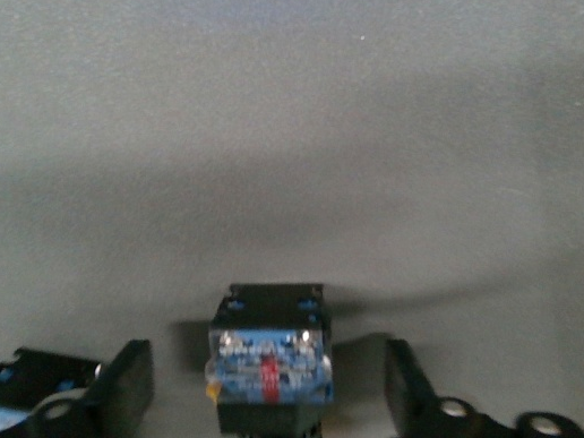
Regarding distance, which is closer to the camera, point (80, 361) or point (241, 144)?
point (241, 144)

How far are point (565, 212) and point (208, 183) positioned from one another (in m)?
0.11

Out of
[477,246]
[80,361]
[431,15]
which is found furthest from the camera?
[80,361]

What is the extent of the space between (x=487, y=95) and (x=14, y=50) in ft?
0.46

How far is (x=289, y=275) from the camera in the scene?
0.15 metres

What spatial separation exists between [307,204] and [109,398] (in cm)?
8.0

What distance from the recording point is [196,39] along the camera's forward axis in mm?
125

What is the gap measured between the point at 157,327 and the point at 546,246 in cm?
13.5

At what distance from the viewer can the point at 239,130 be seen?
0.438 ft

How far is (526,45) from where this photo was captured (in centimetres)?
12.0

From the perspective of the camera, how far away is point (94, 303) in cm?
15.9

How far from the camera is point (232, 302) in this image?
0.454ft

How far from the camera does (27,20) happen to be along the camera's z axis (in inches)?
4.97

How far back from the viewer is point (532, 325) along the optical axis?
15.0 centimetres

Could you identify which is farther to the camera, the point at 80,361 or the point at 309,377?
the point at 80,361

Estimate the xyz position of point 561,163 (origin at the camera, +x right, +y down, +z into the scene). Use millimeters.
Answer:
(81, -17, 130)

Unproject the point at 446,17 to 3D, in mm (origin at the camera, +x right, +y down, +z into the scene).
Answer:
(43, -56, 119)

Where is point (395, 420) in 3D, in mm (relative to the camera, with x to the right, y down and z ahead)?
(32, 63, 138)

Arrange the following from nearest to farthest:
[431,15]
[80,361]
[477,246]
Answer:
1. [431,15]
2. [477,246]
3. [80,361]

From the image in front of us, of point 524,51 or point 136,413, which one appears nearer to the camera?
point 524,51

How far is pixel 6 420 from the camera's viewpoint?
0.14 metres

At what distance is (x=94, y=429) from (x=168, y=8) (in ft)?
0.37

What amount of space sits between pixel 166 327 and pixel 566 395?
0.478 ft
